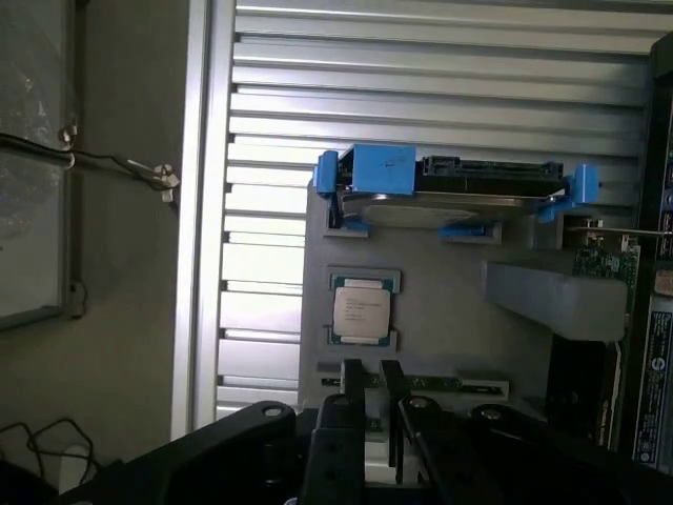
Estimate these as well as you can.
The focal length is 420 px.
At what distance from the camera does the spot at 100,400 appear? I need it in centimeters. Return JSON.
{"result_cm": 119.4}
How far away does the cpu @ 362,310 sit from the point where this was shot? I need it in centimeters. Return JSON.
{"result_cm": 31.6}
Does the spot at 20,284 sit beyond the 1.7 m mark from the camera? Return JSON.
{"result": false}
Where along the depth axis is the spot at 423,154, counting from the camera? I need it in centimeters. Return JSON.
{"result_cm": 33.1}
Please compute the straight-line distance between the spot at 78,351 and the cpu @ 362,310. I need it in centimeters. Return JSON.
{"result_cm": 118.5}
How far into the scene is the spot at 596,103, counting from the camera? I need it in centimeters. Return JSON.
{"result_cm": 32.5}
